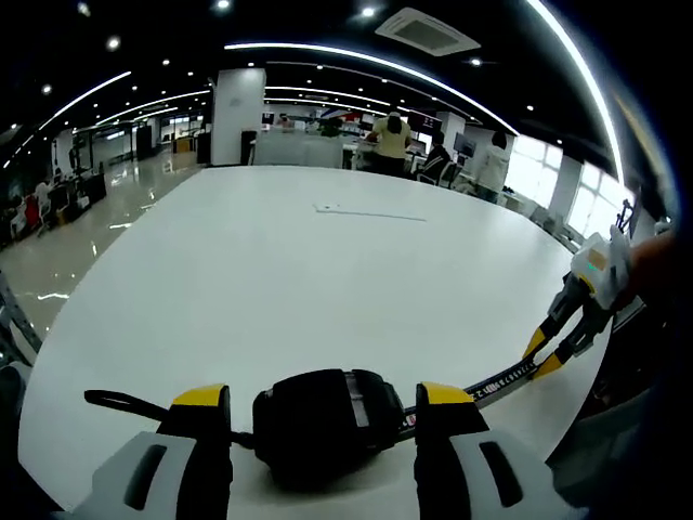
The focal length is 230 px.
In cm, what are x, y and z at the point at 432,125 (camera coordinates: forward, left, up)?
(493.7, -261.4, 409.4)

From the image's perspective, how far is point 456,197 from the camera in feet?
2.878

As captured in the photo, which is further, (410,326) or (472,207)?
(472,207)

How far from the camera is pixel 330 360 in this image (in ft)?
0.663

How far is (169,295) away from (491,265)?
0.557 meters

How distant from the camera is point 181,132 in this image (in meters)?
3.994

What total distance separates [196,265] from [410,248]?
0.357 m

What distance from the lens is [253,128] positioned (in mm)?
4101

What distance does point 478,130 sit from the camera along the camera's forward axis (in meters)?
5.043

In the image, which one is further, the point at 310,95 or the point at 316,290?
the point at 310,95

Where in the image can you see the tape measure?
(318, 423)

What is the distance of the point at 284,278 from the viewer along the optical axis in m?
0.289

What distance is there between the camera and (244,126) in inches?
157.11

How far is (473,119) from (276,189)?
743.3 cm

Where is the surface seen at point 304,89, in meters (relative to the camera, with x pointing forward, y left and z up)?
(4.673, 0.873, 4.985)

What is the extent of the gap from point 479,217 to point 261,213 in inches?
28.16

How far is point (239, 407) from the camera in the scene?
150 mm

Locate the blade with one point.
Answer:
(502,380)

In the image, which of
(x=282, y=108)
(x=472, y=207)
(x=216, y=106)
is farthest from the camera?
(x=282, y=108)
